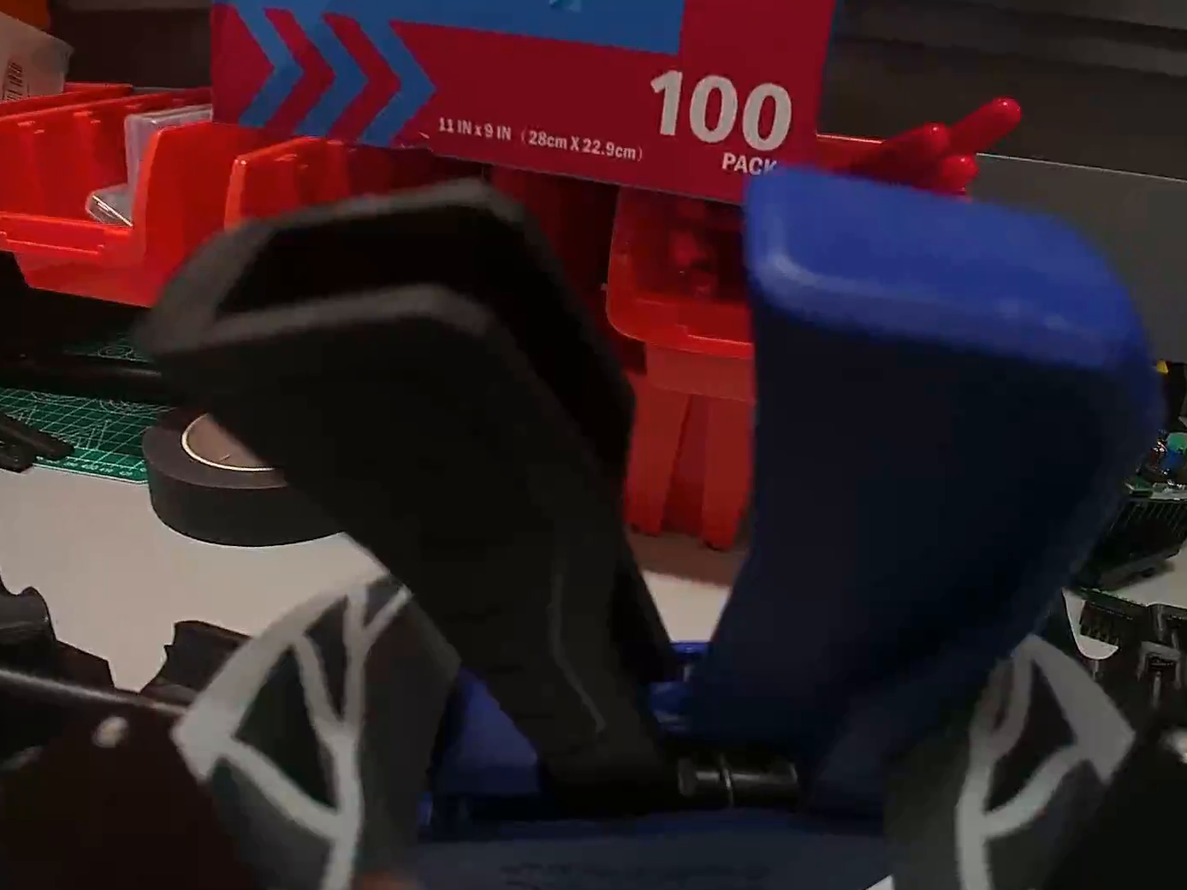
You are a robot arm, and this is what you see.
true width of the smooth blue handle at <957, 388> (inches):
1
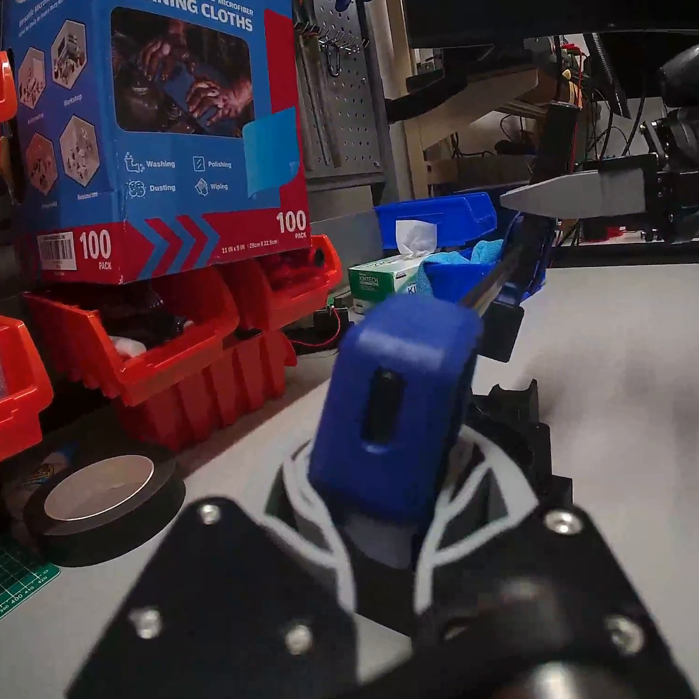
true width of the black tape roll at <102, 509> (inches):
4
